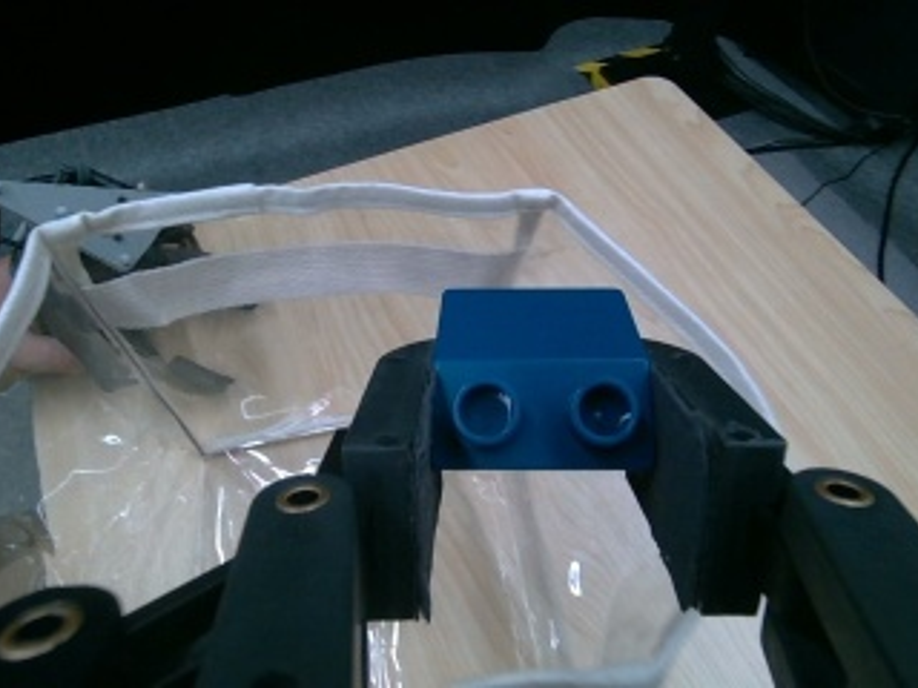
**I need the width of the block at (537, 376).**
around 32 millimetres

